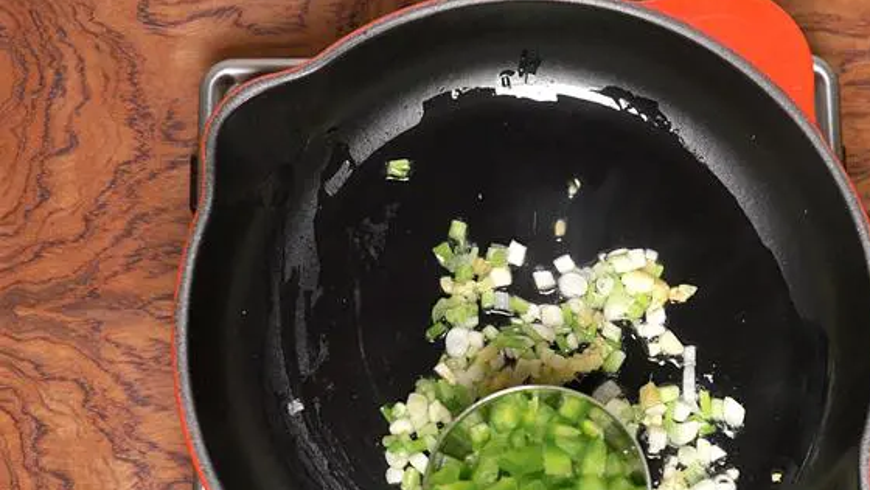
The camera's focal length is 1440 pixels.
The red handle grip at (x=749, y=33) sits 22 inches from the camera.
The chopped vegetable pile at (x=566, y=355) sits 23 inches from the camera.
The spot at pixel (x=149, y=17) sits 24 inches from the camera.
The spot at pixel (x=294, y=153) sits 22 inches from the camera.
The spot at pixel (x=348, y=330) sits 23 inches from the camera.
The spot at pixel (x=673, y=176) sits 23 inches from the camera.
